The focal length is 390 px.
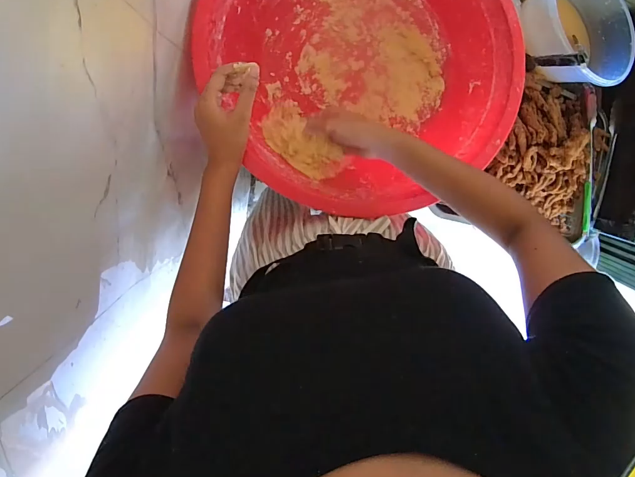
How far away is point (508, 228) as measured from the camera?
1.257ft

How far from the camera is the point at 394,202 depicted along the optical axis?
488 millimetres

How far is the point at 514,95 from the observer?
443 millimetres

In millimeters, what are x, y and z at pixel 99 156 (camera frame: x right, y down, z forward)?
(-187, -66, 288)

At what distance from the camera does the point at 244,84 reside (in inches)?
15.46

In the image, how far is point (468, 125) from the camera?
520 mm

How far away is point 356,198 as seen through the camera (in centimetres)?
48.9

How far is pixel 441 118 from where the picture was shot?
58.0 cm

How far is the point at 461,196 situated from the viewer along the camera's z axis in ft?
1.363

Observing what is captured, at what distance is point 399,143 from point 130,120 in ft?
0.986

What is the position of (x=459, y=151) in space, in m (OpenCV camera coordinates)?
(0.202, -0.116, 0.508)

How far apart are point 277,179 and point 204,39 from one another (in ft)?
0.664

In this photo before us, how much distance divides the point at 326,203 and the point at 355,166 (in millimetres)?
129

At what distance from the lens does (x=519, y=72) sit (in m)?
0.434

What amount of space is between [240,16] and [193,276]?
372mm

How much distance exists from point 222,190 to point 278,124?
150 millimetres

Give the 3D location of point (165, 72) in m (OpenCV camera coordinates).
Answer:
(-0.177, -0.192, 0.395)
